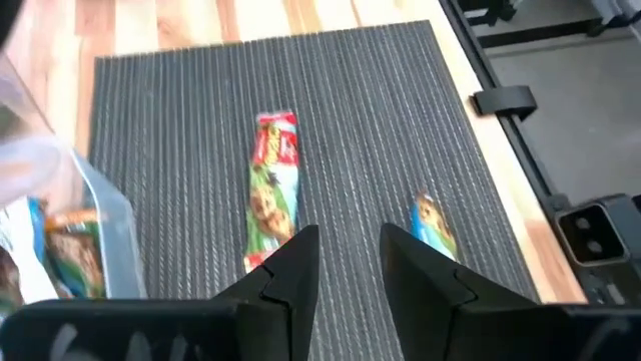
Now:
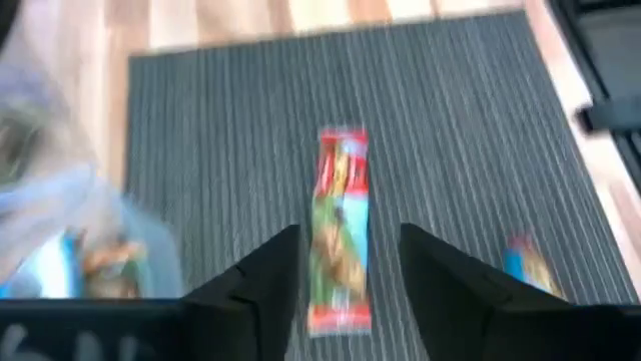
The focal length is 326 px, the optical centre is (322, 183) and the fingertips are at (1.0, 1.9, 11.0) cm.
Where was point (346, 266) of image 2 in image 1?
[277, 219]
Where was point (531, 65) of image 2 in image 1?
[434, 63]
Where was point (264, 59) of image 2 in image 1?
[214, 60]
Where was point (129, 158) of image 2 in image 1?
[94, 141]
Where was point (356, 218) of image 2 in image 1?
[288, 182]
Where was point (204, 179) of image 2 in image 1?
[160, 155]
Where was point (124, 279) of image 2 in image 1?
[83, 237]
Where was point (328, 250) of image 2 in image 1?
[262, 206]
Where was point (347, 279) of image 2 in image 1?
[277, 228]
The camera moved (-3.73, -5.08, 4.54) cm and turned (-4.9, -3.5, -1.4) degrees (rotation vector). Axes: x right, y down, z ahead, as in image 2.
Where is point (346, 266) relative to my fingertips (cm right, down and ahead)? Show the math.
In image 1: (277, 219)
Lens distortion: small
Corrected for the turn = (277, 219) rotated by (4.9, 3.5, 1.4) degrees = (297, 190)
Parallax in y = 190 - 266 = -76 px
Pixels from centre = 190 - 183 = 7 px
Depth = (focal length * move down - pixels from centre * move ahead) / parallax = (326 * (-5.08) - 7 * 4.54) / (-76) = (-1656.08 - 31.78) / (-76) = -1687.86 / (-76) = 22.2 cm
Right of the camera = (x - centre x) * depth / focal length = (346 - 322) * 22.2 / 326 = 1.6 cm
Down from the camera = (y - centre y) * depth / focal length = (266 - 183) * 22.2 / 326 = 5.7 cm
Offset = (right, down, depth) - fingertips = (1.6, 5.7, 22.2) - (1.0, 1.9, 11.0) = (0.6, 3.8, 11.2) cm
Would closing now pinch that exact spot? no
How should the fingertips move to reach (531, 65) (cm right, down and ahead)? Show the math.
In image 1: (434, 63)
Lens distortion: small
Corrected for the turn = (434, 63) rotated by (4.9, 3.5, 1.4) degrees = (465, 30)
Parallax in x = 465 - 531 = -66 px
Pixels from centre = 465 - 322 = 143 px
Depth = (focal length * move right - pixels from centre * move ahead) / parallax = (326 * (-3.73) - 143 * 4.54) / (-66) = (-1215.98 - 649.22) / (-66) = -1865.2 / (-66) = 28.3 cm
Right of the camera ~ 18.4 cm
Down from the camera ~ -10.4 cm
Offset = (right, down, depth) - fingertips = (18.4, -10.4, 28.3) - (1.0, 1.9, 11.0) = (17.4, -12.3, 17.3) cm
Would closing now pinch that exact spot? no
